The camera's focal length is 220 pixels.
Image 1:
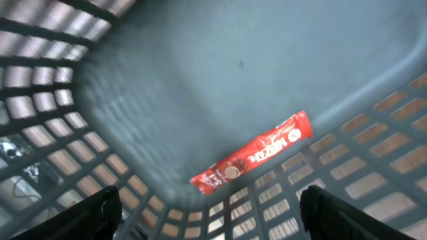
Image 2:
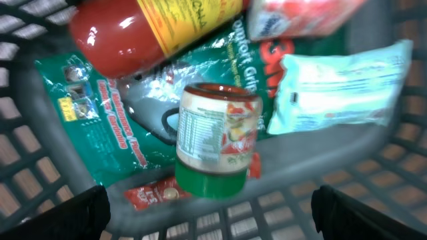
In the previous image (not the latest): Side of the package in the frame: right.
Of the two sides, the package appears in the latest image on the right.
